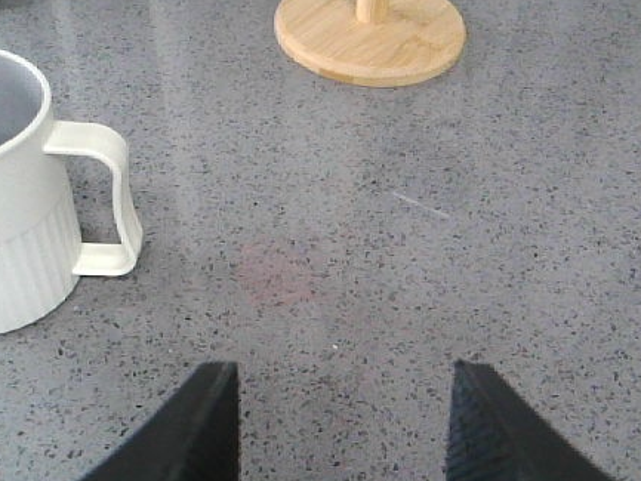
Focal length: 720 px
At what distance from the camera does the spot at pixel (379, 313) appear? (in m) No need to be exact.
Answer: 0.34 m
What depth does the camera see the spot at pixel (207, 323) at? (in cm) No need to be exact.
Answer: 33 cm
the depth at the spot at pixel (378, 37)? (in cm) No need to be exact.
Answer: 48 cm
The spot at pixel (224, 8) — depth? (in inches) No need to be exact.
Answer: 20 in
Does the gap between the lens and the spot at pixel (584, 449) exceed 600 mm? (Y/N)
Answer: N
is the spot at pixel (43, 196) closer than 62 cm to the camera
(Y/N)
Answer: Y
